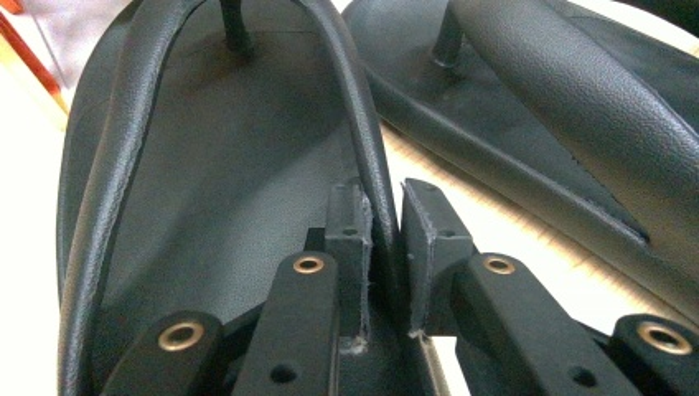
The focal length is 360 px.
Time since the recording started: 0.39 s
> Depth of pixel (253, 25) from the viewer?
7.6 inches.
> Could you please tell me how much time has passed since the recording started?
0.39 s
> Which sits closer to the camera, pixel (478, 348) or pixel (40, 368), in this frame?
Pixel (478, 348) is nearer.
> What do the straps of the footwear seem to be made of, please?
They seem to be made of leather or a leather-like material with a grainy texture.
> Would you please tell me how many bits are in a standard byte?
Eight bits
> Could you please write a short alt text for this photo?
A robot gripper's jaws reach toward a pair of dark flip-flops on a pale surface.
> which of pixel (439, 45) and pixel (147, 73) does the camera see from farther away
It's pixel (439, 45).
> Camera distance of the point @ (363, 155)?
Its depth is about 3.8 inches.
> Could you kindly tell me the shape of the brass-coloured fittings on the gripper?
They are round and ring-shaped, each with a hole in the middle.
